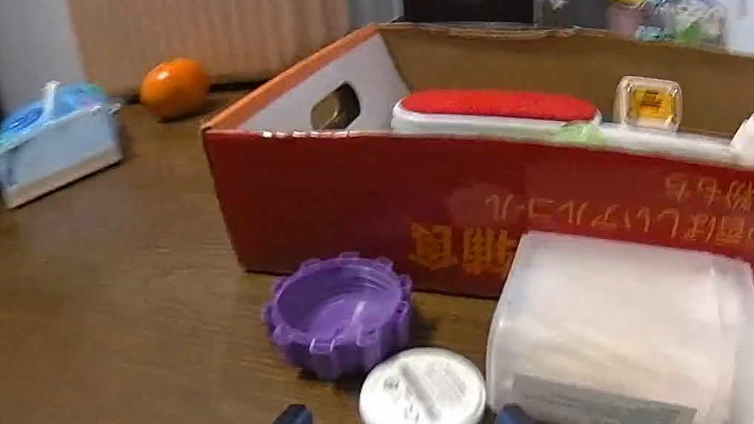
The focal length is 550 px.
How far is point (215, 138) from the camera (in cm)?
20.5
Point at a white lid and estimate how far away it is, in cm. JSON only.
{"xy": [421, 407], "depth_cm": 16.6}
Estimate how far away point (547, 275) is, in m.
0.167
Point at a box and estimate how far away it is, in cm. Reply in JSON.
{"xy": [552, 221], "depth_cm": 18.4}
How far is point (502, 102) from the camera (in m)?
0.321
